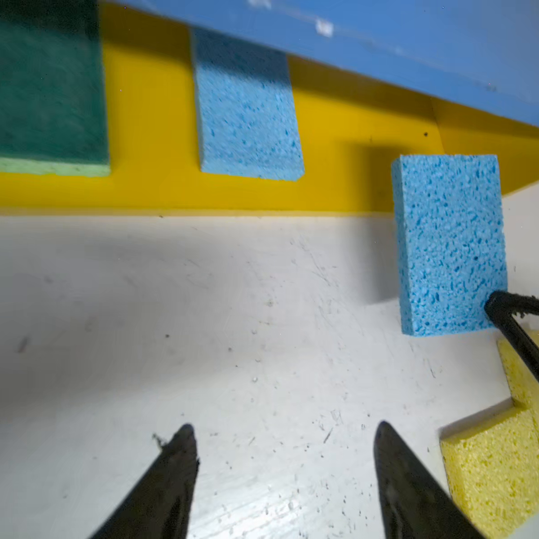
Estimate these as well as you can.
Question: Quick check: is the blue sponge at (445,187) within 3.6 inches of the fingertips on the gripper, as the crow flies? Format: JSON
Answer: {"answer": false}

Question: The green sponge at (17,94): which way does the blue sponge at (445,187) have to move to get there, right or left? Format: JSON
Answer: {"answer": "left"}

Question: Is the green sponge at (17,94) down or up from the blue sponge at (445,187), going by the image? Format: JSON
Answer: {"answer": "up"}

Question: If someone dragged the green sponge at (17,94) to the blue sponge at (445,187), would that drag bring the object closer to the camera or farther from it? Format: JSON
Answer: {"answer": "farther"}

